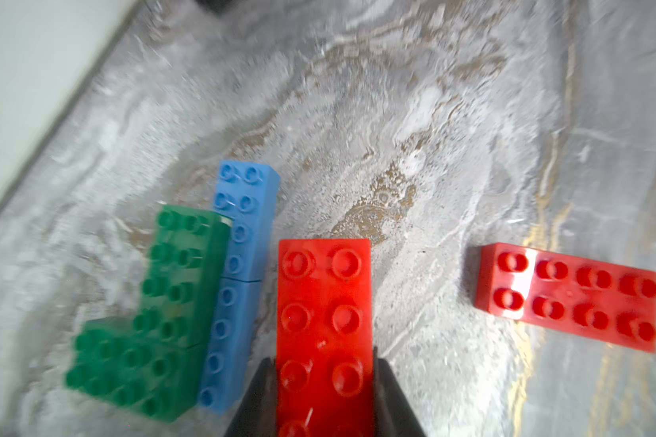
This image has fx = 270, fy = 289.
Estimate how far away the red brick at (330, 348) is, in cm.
8.4
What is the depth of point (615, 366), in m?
0.12
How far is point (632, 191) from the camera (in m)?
0.13
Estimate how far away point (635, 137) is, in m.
0.13
